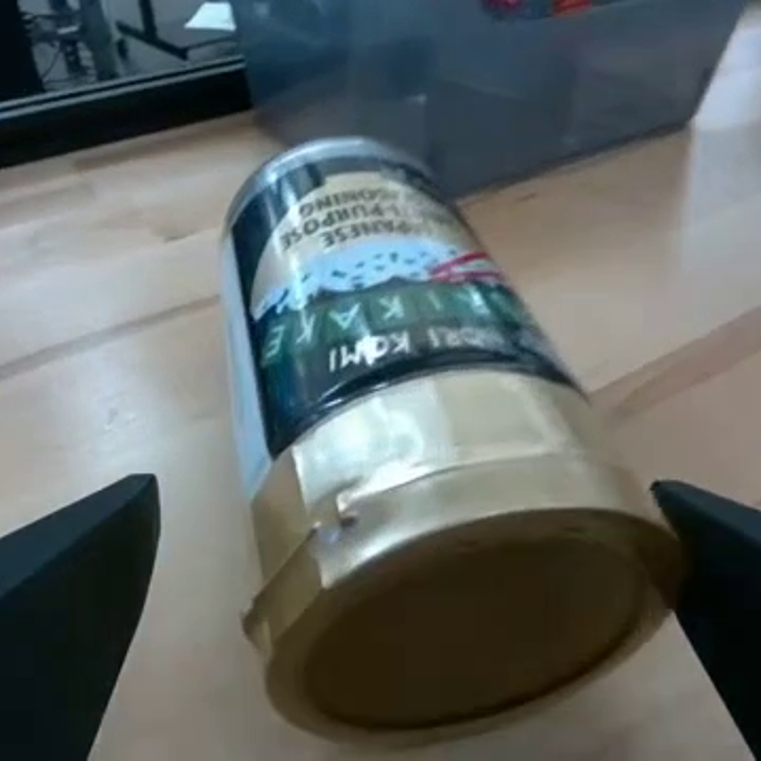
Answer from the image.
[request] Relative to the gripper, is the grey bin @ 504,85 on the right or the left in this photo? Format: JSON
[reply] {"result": "right"}
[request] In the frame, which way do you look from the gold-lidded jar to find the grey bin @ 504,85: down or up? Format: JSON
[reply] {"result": "up"}
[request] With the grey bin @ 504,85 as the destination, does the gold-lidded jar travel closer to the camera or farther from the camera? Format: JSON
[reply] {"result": "farther"}
